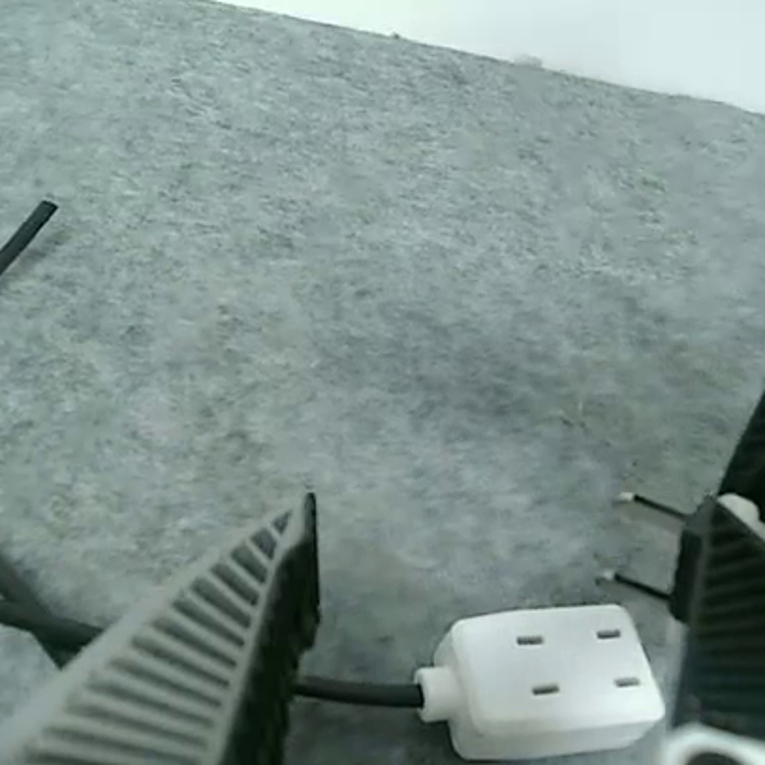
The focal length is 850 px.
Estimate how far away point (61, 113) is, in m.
0.318
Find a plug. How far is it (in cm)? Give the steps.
Position in the image: (525, 683)
Edge pixels: (423, 695), (651, 670)
Apparent span = √((651 - 423)² + (695 - 670)²) = 229 px
Actual span ≈ 5.5 cm
Depth = focal length · actual span / apparent span = 850 · 5.5 / 229 = 20.4 cm
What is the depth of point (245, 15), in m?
0.411
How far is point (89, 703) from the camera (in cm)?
8.7
